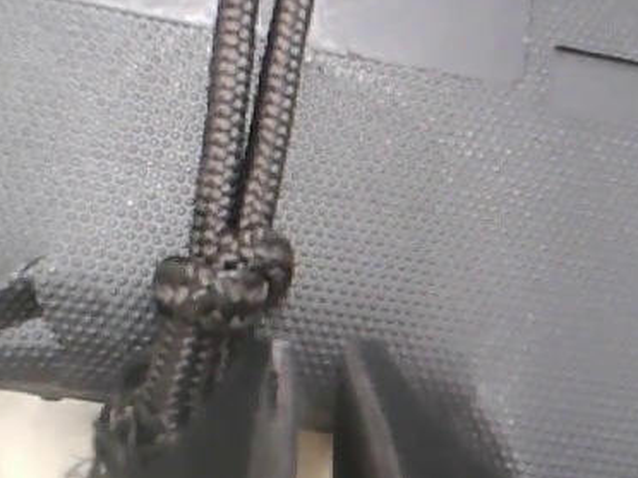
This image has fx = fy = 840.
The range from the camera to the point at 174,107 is 5.4 in.
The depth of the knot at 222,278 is 5.0 in.
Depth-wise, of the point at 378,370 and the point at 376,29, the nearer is the point at 378,370.
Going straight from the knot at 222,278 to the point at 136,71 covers 1.5 in.
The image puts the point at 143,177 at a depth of 5.3 in.
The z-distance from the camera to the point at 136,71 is 5.4 in.
